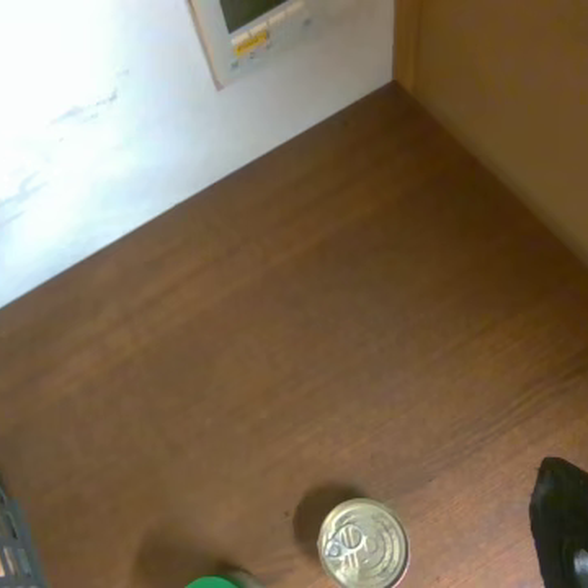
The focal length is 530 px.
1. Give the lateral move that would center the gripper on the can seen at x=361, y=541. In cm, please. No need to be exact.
8 to the right
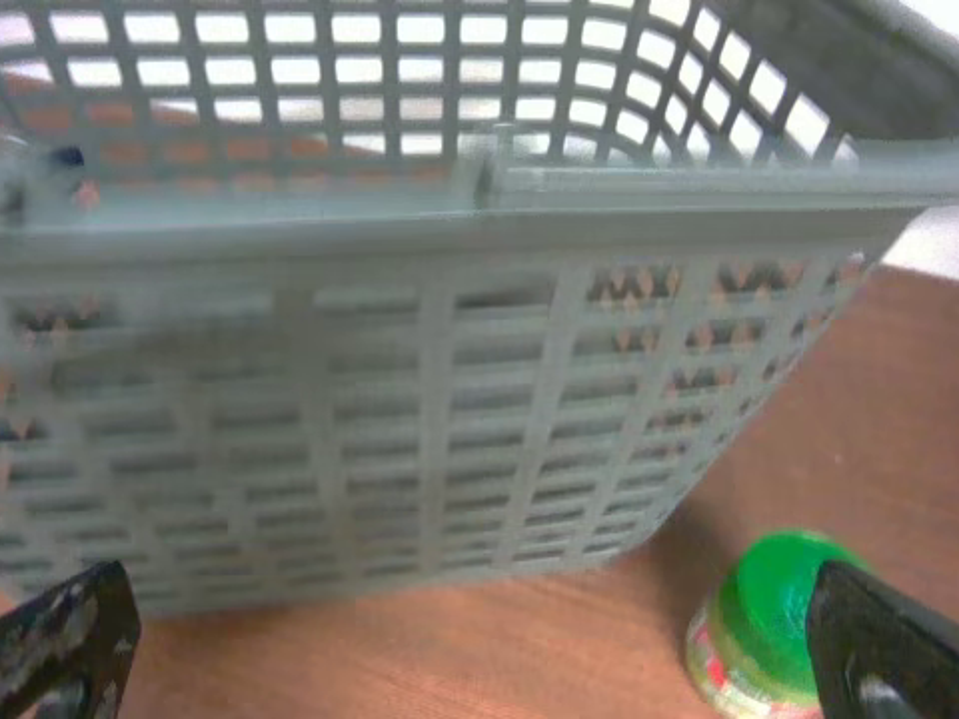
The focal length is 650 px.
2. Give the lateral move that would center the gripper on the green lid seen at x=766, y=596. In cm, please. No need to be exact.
12 to the right
